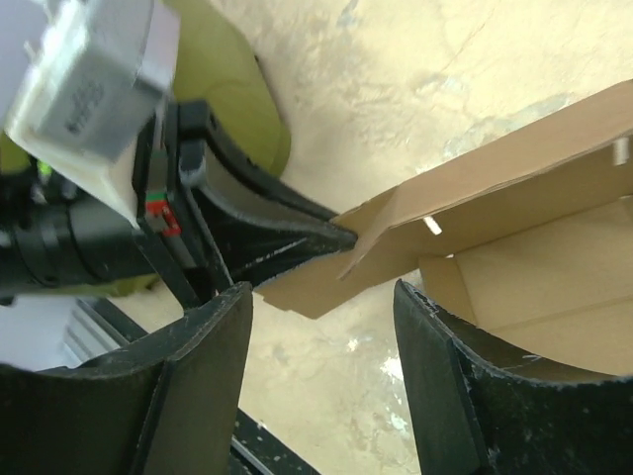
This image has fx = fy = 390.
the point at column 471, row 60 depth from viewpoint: 12.4 inches.
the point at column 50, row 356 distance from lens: 25.3 inches.
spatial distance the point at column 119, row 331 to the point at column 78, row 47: 21.2 inches.
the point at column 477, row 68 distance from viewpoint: 12.3 inches.
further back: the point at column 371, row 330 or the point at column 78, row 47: The point at column 371, row 330.
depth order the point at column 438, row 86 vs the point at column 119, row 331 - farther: The point at column 119, row 331.
